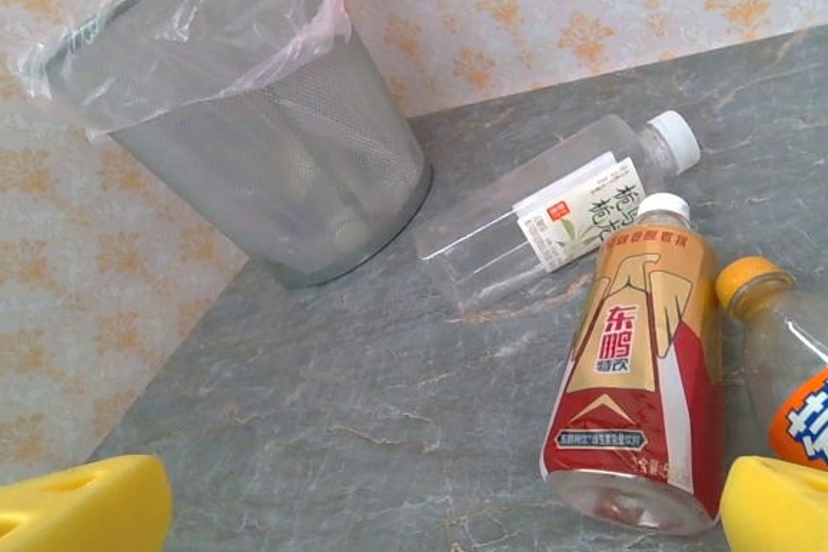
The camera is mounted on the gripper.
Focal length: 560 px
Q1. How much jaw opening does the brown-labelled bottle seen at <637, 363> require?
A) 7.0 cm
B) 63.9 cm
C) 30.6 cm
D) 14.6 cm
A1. A

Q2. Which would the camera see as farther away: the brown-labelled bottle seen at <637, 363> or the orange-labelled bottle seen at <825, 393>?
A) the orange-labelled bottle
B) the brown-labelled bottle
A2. B

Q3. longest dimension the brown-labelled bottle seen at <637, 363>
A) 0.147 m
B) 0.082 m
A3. A

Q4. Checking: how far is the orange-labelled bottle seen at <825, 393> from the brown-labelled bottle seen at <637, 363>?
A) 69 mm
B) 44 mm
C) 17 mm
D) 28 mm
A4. A

